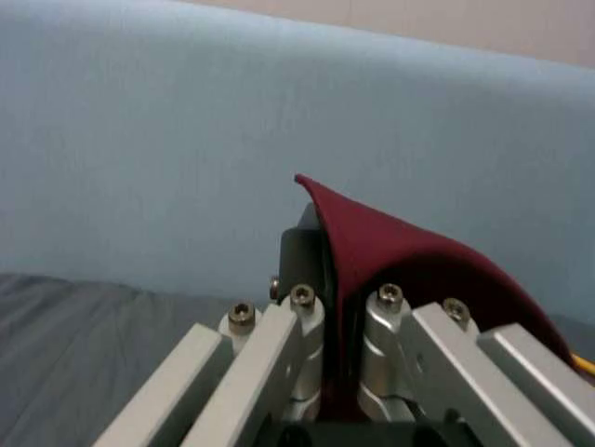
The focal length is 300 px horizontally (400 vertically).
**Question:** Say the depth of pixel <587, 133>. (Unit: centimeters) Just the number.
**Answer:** 54.8

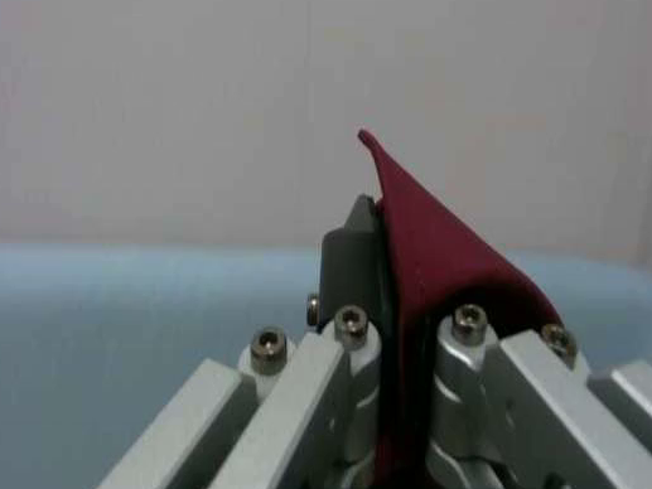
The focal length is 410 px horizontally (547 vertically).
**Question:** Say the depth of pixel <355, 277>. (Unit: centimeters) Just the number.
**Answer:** 10.4

